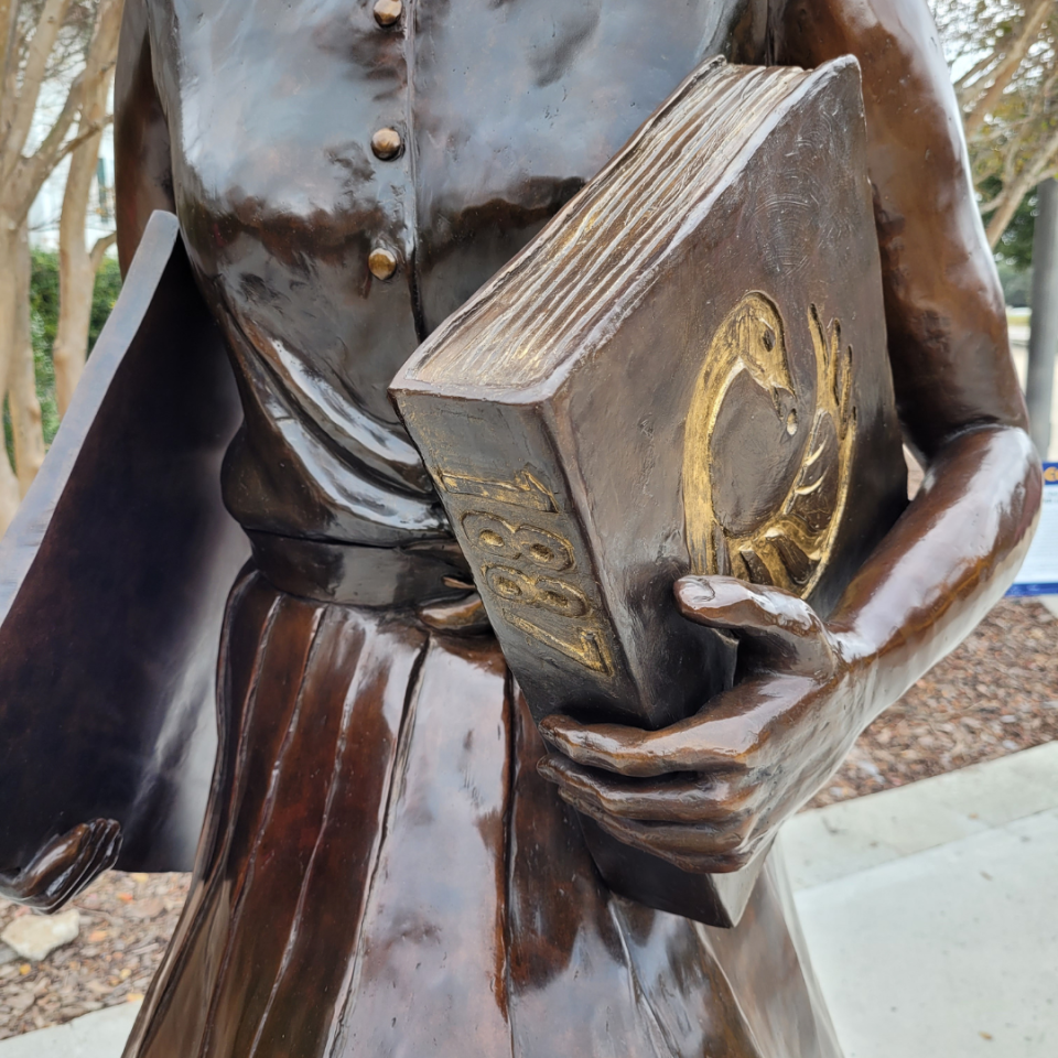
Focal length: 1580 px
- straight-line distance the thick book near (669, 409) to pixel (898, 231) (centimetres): 29
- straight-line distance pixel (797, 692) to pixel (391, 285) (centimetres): 31
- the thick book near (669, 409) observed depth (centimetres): 73
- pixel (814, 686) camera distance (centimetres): 76
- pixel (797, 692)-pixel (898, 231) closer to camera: pixel (797, 692)
